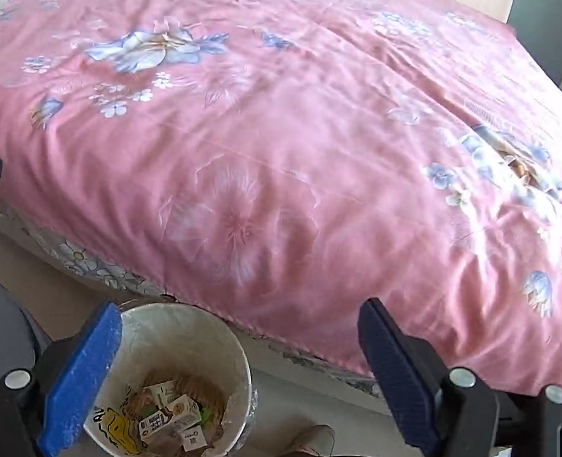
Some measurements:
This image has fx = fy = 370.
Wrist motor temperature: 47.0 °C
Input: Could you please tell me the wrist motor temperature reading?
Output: 47.0 °C
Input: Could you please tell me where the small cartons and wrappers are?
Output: In the lined bin
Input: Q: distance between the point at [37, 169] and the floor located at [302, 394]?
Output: 0.676 m
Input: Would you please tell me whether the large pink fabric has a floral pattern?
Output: Yes, the pink fabric has a floral pattern.
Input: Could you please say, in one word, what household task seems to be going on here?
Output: Tidying
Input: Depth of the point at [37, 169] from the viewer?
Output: 0.361 m
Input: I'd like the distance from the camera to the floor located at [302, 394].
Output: 0.750 m
